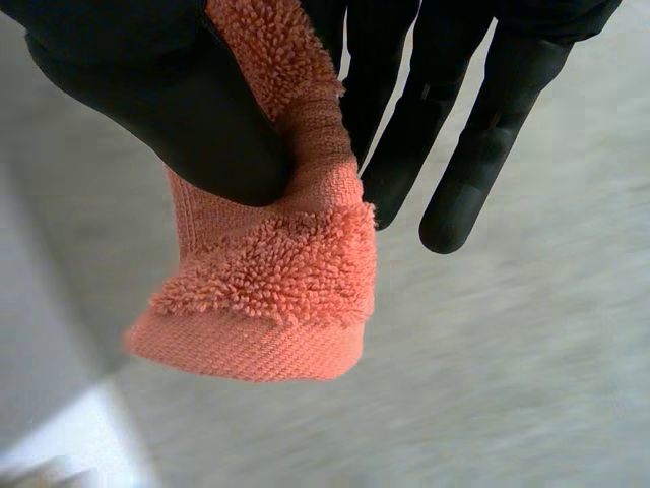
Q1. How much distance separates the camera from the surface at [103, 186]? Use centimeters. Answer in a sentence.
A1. In camera coordinates, the surface at [103, 186] has a depth of 54.1 cm.

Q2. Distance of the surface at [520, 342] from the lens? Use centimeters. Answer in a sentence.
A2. The depth of the surface at [520, 342] is 59.9 cm.

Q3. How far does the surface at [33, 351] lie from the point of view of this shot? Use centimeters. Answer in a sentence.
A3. The surface at [33, 351] lies at roughly 50.1 cm from the camera.

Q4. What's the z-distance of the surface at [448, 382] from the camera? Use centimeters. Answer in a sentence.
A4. The surface at [448, 382] has a depth from the camera of 59.4 cm.

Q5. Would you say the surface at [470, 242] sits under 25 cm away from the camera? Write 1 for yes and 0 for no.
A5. 0

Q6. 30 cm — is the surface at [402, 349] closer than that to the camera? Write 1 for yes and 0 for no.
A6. 0

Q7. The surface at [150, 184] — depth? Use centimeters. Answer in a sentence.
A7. The surface at [150, 184] has a depth from the camera of 54.6 cm.

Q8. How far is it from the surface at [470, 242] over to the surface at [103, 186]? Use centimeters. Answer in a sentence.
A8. A string stretched from the surface at [470, 242] to the surface at [103, 186] would measure 52.3 cm.

